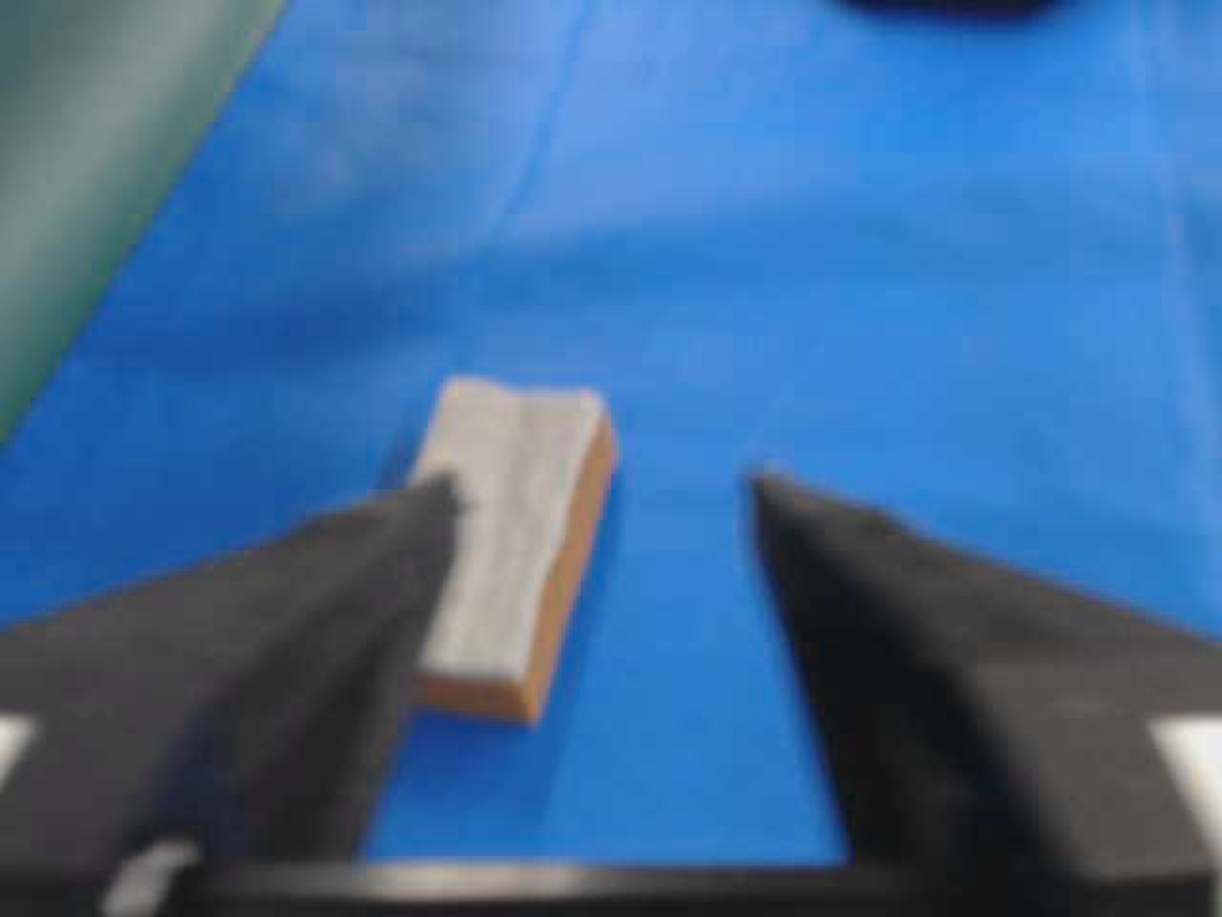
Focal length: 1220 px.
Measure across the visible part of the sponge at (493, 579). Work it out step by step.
Physical span ≈ 10.5 cm
Opposite edges: (470, 714), (526, 390)
Span in pixels = √((526 − 470)² + (714 − 390)²) = 329 px
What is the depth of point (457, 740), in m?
0.352
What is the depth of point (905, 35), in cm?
56.5
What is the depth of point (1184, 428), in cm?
39.7
